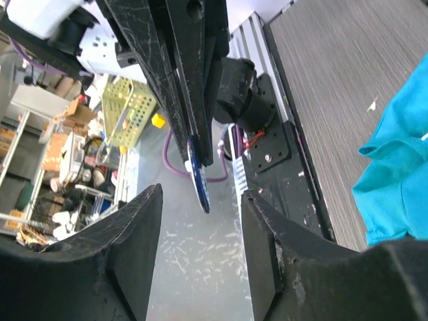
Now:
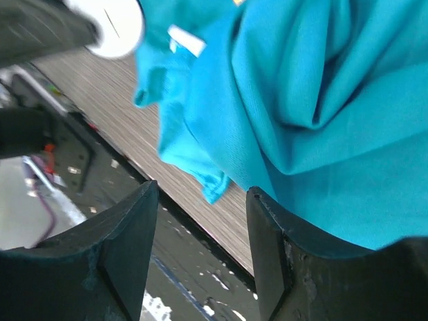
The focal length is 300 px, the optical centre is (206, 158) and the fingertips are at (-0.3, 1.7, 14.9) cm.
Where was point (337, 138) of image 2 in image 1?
out of view
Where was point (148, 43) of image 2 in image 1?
[397, 121]
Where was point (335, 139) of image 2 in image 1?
out of view
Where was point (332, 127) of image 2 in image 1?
out of view
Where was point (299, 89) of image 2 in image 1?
out of view
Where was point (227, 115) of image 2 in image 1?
out of view
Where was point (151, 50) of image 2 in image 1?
[398, 128]
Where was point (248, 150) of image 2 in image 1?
out of view
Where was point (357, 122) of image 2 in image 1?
out of view
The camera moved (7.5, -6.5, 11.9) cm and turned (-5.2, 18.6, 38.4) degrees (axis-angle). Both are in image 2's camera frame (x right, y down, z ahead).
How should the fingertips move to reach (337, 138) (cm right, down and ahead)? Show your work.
Same point in image 1: out of view, so can't triangulate
Depth ≈ 15.7 cm
Right of the camera = (x - centre x) × depth / focal length = (337 - 206) × 15.7 / 300 = 6.9 cm
Down from the camera = (y - centre y) × depth / focal length = (138 - 158) × 15.7 / 300 = -1.0 cm
From the fingertips = (right, down, depth) - fingertips = (6.9, -1.0, 15.7) - (-0.3, 1.7, 14.9) = (7.2, -2.7, 0.8) cm
Between the fingers? no
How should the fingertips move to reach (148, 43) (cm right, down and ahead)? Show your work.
Same point in image 1: (397, 121)
Lens distortion: small
Without the rotation = (397, 121) rotated by (5.2, -18.6, -38.4) degrees = (225, 28)
Shift in x = 225 - 148 = 77 px
Pixels from centre = 225 - 206 = 19 px
Depth = (focal length × move right - pixels from centre × move ahead) / shift = (300 × 7.5 - 19 × 11.9) / 77 = (2250 - 226.1) / 77 = 2023.9 / 77 = 26.3 cm
Right of the camera = (x - centre x) × depth / focal length = (148 - 206) × 26.3 / 300 = -5.1 cm
Down from the camera = (y - centre y) × depth / focal length = (43 - 158) × 26.3 / 300 = -10.1 cm
From the fingertips = (right, down, depth) - fingertips = (-5.1, -10.1, 26.3) - (-0.3, 1.7, 14.9) = (-4.8, -11.8, 11.4) cm
Between the fingers? no
